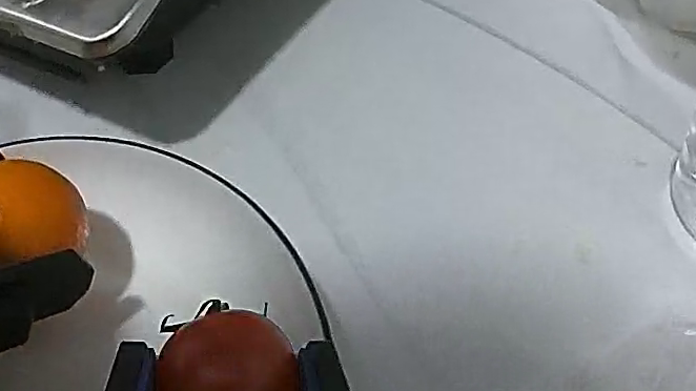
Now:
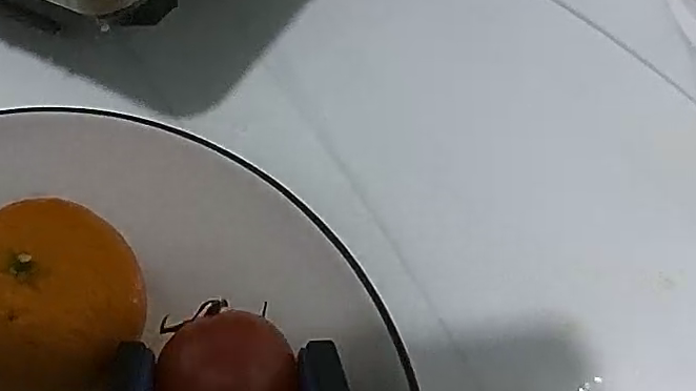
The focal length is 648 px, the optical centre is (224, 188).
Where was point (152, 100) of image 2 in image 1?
[150, 129]
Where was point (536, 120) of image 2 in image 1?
[469, 134]
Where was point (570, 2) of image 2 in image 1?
[513, 36]
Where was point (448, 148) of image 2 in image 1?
[389, 159]
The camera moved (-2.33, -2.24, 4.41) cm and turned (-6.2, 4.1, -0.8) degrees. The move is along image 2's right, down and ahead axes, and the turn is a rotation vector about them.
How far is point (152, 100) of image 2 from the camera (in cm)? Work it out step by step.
Match in image 1: (150, 129)
Lens distortion: small
Corrected for the turn = (150, 129) rotated by (6.2, -4.1, 0.8) degrees = (102, 55)
Shift in x = 102 - 152 = -50 px
Pixels from centre = 102 - 224 = -122 px
Depth = (focal length · move right - pixels from centre · move ahead) / shift = (648 · (-2.33) - (-122) · 4.41) / (-50) = (-1509.84 - (-538.02)) / (-50) = -971.82 / (-50) = 19.4 cm
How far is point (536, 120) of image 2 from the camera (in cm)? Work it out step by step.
Match in image 1: (469, 134)
Lens distortion: too large to triangulate
Depth ≈ 18.7 cm
